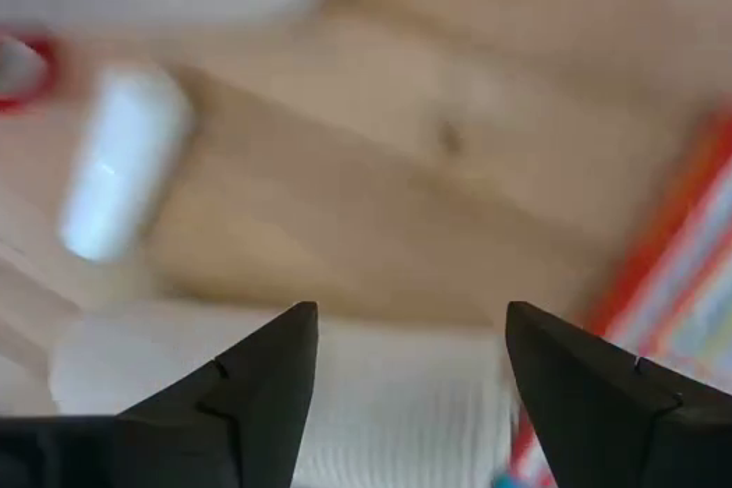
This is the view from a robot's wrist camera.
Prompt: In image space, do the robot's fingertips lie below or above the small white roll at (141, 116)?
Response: below

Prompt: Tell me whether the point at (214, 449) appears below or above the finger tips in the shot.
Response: below

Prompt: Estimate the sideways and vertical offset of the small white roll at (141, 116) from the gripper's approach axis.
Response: left 8.9 cm, up 4.5 cm

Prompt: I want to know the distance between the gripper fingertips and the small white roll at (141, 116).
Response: 11.5 cm

